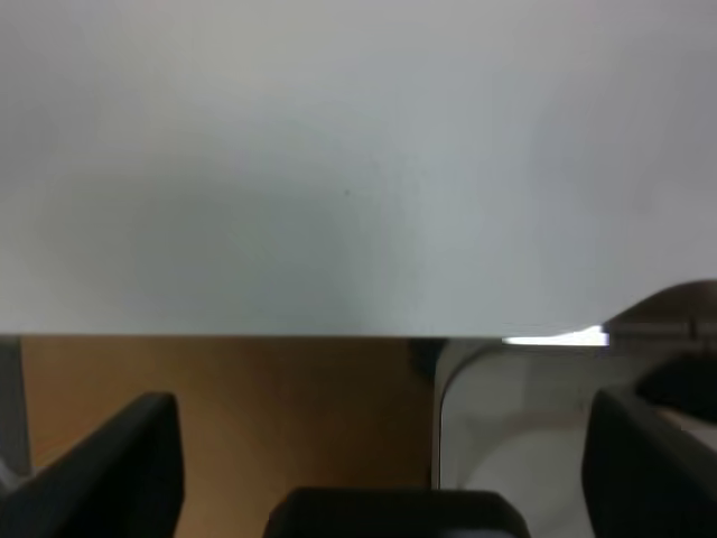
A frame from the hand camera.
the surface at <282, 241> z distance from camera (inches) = 11
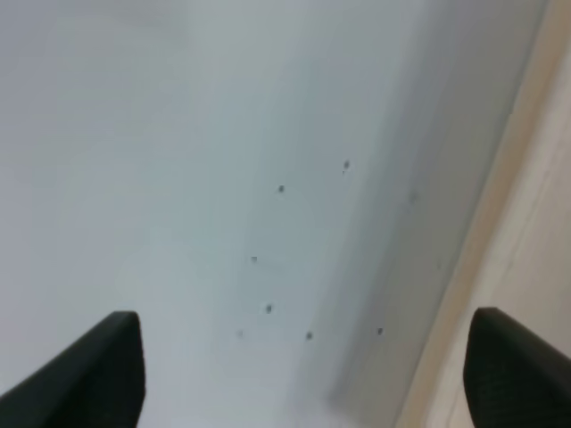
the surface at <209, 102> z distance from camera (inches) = 9
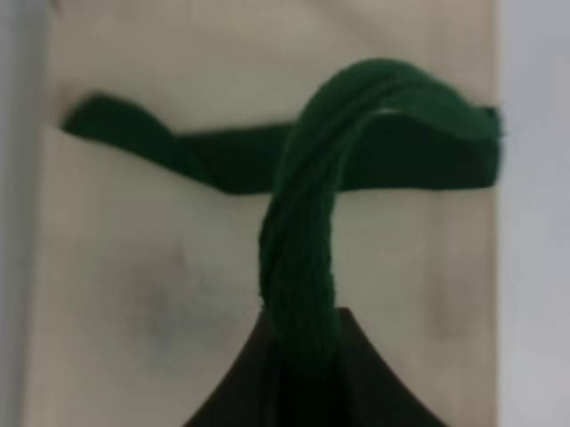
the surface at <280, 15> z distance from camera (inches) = 14
